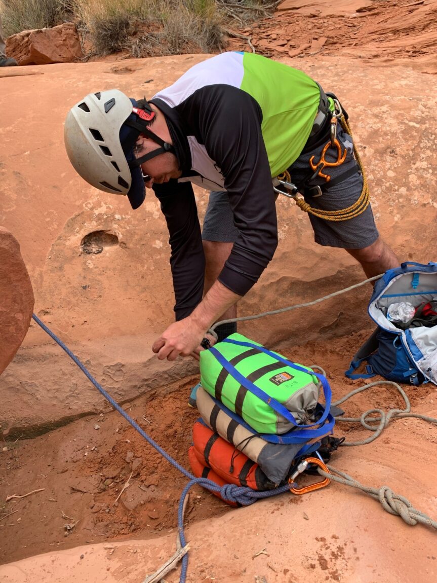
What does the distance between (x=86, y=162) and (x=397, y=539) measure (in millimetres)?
1567

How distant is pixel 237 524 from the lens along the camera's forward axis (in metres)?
1.67

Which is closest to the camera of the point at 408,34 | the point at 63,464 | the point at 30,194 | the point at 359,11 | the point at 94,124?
the point at 94,124

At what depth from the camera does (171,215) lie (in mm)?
2268

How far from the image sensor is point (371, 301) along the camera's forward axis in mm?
2668

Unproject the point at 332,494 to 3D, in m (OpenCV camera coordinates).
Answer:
(0.38, 0.67, 1.69)

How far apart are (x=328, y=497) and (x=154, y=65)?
11.1 ft

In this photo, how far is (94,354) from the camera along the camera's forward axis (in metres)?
2.66

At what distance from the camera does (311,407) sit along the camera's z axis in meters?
1.83

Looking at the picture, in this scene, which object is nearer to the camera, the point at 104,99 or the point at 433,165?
the point at 104,99

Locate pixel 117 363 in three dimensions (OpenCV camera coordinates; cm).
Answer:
(-52, 37, 265)

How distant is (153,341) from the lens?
2756 mm

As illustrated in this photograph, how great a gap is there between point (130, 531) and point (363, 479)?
94 centimetres

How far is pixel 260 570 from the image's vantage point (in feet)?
4.83

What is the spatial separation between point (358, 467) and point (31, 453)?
5.07 feet

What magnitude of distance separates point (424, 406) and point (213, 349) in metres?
1.04

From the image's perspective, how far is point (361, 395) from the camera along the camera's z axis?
256 cm

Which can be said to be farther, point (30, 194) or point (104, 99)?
point (30, 194)

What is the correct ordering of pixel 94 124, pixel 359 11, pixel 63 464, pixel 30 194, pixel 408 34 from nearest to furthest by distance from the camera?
1. pixel 94 124
2. pixel 63 464
3. pixel 30 194
4. pixel 408 34
5. pixel 359 11

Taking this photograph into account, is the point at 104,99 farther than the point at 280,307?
No

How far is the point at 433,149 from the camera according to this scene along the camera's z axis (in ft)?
11.2

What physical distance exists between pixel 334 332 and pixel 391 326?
0.58 metres

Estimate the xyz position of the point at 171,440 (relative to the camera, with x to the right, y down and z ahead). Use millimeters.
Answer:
(-223, 706, 2434)
